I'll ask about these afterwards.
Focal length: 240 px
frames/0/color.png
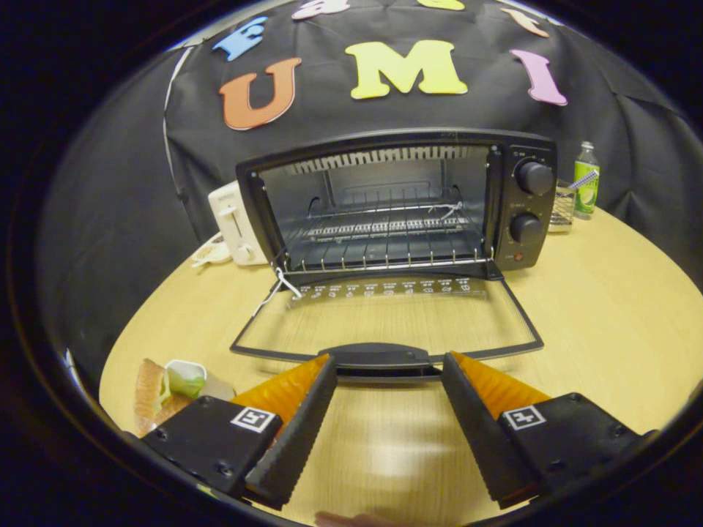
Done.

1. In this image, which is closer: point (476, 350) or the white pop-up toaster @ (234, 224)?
point (476, 350)
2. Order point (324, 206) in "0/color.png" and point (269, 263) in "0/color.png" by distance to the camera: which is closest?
point (269, 263) in "0/color.png"
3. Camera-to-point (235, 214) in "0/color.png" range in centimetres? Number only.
35.4
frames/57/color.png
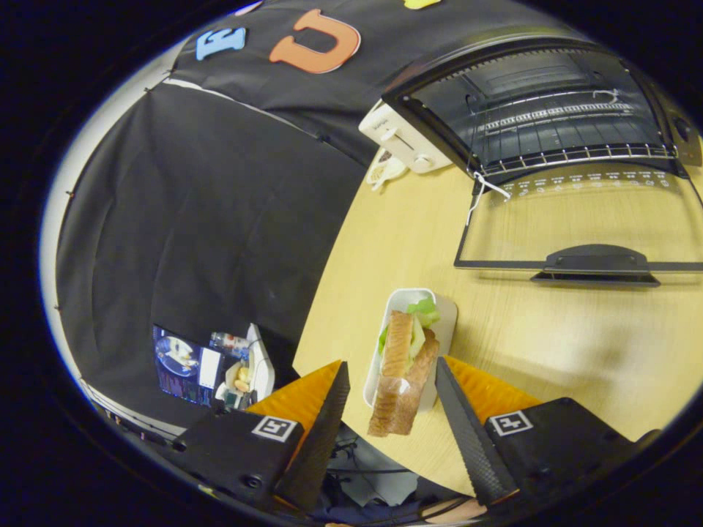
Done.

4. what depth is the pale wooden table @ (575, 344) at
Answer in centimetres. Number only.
12.4
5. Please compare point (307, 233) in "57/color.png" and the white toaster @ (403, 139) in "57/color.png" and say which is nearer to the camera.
white toaster @ (403, 139) in "57/color.png"
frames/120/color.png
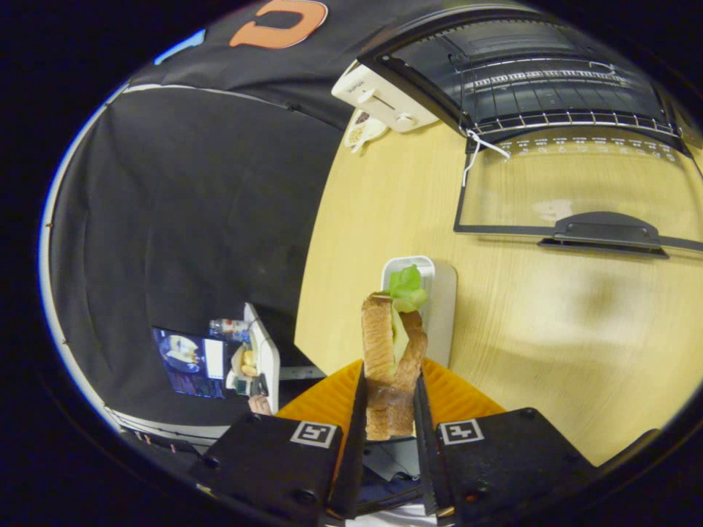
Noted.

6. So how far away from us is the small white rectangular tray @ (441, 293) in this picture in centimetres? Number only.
23.1
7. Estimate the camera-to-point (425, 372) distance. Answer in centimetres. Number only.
11.0
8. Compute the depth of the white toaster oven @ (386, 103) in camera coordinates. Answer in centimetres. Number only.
28.0
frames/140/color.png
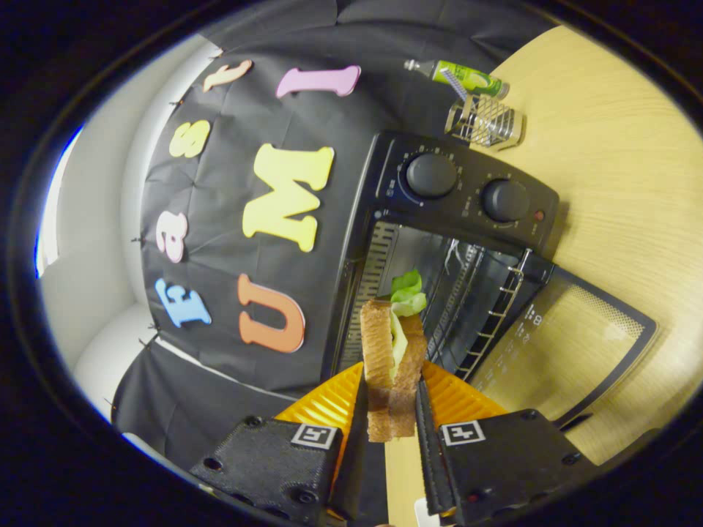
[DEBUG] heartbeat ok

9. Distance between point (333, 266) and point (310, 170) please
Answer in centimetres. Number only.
35.6
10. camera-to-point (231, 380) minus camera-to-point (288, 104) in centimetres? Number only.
33.0
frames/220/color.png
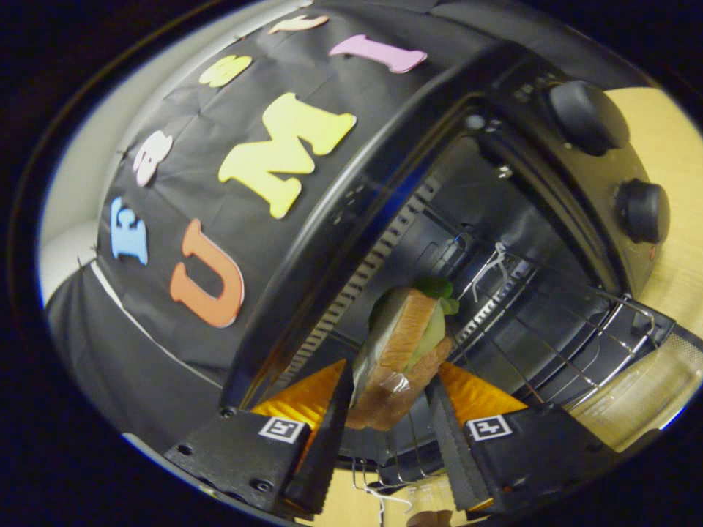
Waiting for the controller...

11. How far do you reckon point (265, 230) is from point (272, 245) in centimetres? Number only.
5.2
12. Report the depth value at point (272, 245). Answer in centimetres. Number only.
61.8
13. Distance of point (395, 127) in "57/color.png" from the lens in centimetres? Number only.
30.8
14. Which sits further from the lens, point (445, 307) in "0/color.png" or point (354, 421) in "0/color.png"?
point (445, 307) in "0/color.png"
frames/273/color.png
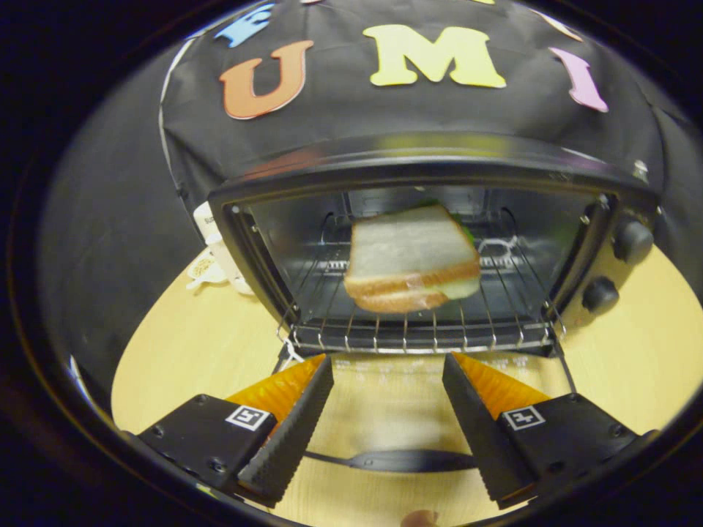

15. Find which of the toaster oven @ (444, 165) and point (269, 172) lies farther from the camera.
point (269, 172)
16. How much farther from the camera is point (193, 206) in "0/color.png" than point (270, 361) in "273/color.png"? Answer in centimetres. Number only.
57.3
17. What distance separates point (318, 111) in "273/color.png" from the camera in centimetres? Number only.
51.3
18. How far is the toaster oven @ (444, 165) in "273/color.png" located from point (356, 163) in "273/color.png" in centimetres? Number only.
4.4
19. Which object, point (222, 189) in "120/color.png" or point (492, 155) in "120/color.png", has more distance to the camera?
point (222, 189) in "120/color.png"
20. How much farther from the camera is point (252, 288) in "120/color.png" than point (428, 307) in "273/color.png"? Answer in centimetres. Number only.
96.1
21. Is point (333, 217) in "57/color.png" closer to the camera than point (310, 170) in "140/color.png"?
no
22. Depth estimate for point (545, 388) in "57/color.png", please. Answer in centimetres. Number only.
13.2
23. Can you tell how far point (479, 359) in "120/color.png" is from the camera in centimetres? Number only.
21.7
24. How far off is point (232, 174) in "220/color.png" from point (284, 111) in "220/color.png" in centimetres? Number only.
26.6
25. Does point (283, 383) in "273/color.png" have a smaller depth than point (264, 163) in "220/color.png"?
yes
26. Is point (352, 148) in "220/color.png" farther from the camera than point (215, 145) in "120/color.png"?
no
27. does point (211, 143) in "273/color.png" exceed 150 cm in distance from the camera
no
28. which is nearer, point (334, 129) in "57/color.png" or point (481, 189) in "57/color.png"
point (481, 189) in "57/color.png"
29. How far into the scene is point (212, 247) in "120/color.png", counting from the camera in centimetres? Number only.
95.8
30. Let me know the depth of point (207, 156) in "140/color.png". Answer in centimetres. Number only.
79.5
